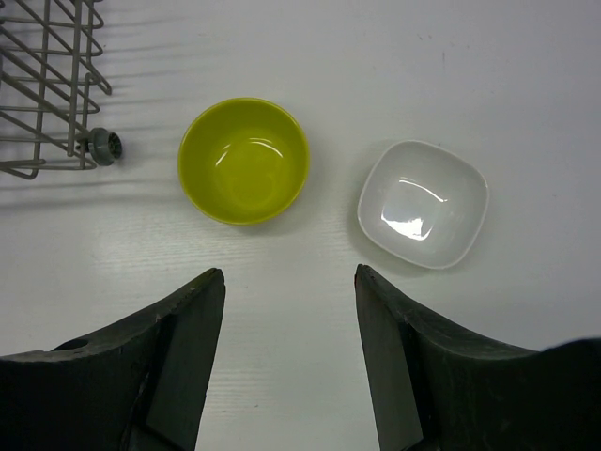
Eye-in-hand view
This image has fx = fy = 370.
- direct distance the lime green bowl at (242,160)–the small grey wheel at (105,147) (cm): 12
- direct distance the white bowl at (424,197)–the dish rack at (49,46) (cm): 40
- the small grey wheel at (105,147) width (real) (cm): 3
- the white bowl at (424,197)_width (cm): 11
